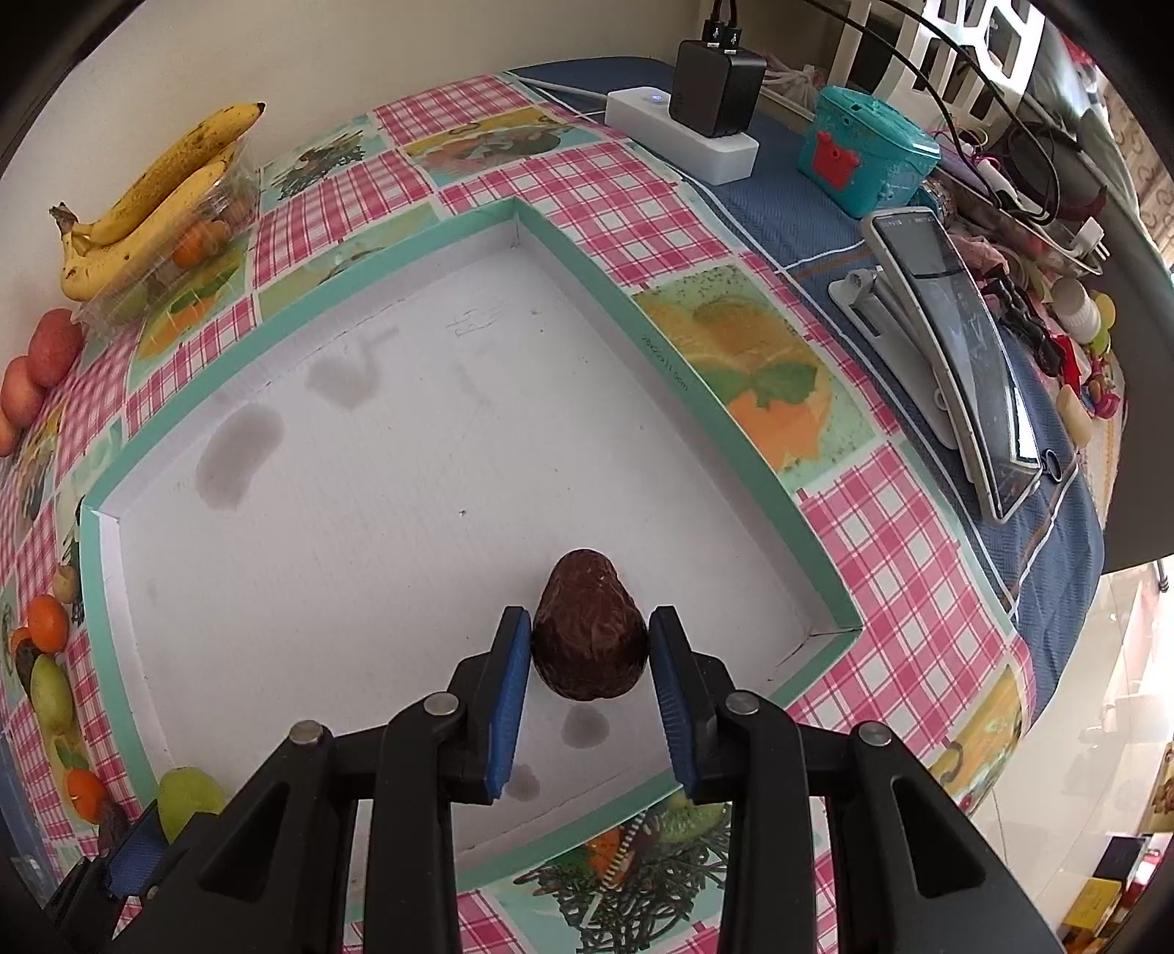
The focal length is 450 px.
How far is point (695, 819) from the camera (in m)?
0.127
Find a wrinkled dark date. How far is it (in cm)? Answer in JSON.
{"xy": [588, 643], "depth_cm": 11.3}
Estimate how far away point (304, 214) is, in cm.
21.5
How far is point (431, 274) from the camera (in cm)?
18.8
